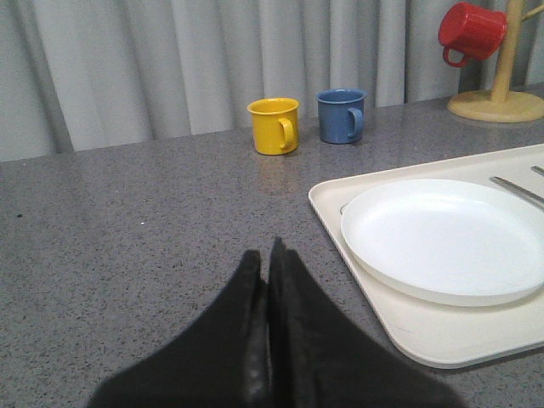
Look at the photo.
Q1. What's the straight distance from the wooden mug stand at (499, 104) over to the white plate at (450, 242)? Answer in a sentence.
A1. A straight line from the wooden mug stand at (499, 104) to the white plate at (450, 242) would be 43.1 centimeters long.

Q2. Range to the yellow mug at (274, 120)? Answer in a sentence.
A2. The camera sees the yellow mug at (274, 120) at a depth of 59.9 centimeters.

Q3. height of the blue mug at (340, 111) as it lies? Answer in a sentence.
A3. The blue mug at (340, 111) stands 6.6 centimeters high.

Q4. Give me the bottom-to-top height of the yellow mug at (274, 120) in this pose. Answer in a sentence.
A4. The yellow mug at (274, 120) stands 6.8 centimeters high.

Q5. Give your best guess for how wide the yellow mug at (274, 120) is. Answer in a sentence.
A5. From the image, the width of the yellow mug at (274, 120) is estimated at 6.6 centimeters.

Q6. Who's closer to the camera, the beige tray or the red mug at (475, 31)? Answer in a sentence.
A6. Between the beige tray and the red mug at (475, 31), the lens is nearest to the beige tray.

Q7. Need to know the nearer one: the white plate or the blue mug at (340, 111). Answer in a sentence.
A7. Of the white plate and the blue mug at (340, 111), nearest the camera position is the white plate.

